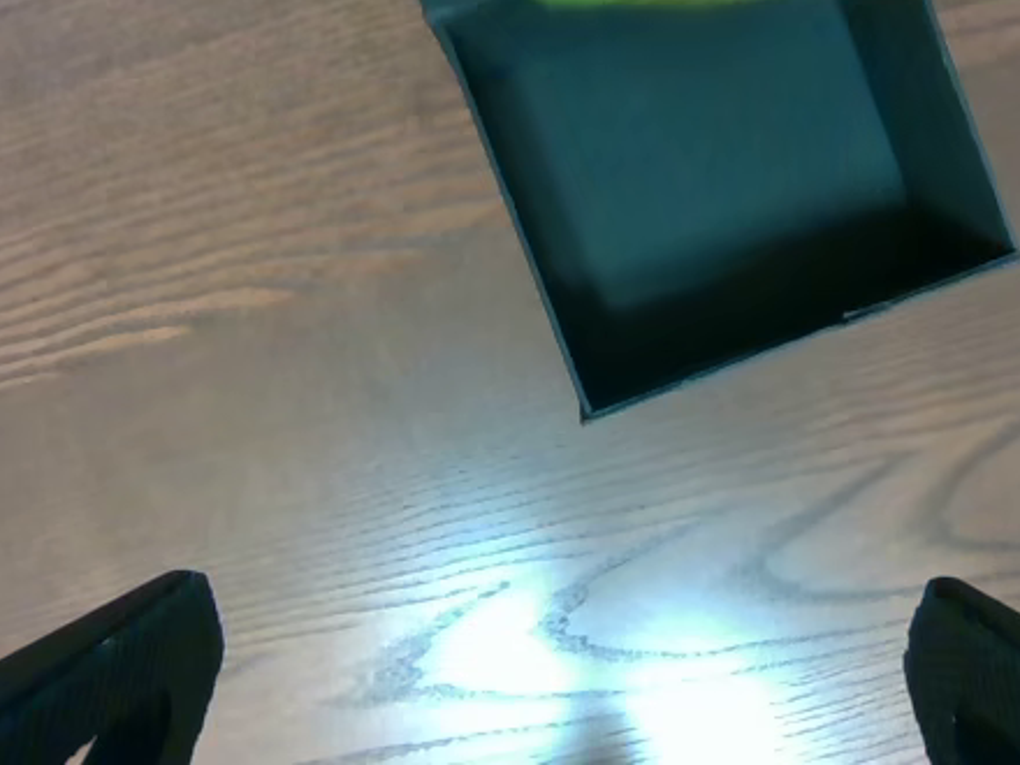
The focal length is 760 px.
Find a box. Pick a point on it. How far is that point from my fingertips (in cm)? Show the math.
Where the fingertips would meet: at (549, 614), depth ≈ 9.5 cm
Box: at (740, 163), depth ≈ 39.1 cm
Forward = object depth - fingertip depth = 39.1 - 9.5 = 29.6 cm
Right of the fingertips ≈ 9.6 cm
Down from the fingertips ≈ -13.0 cm
Total distance = sqrt(forward^2 + right^2 + down^2) = sqrt(29.6^2 + 9.6^2 + (-13.0)^2) = 33.7 cm
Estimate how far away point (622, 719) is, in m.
0.409
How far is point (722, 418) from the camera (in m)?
0.398
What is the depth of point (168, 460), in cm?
40.7
